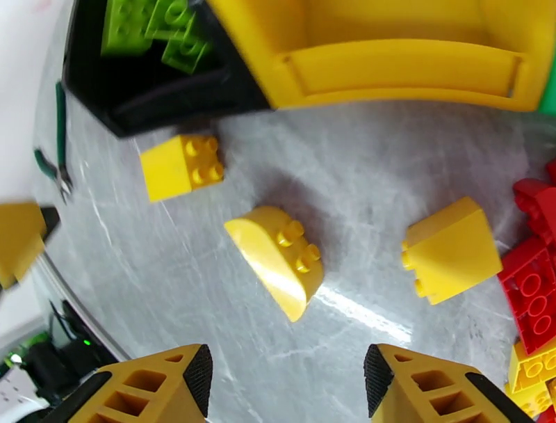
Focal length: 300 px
Operator: If y coordinates were measured upward from the bottom edge of the photo, which of the green brick at column 128, row 17 or the yellow cube-like brick at column 184, row 165 would have the larger y?
Robot: the green brick
Operator: If you covered the half of the photo that doesn't show the green brick at column 128, row 17, which half would stay visible, left or right?
Robot: left
Operator: When packing items in order from the camera's right side to its left side, would the gripper be packed before the green brick at column 128, row 17?
Robot: yes
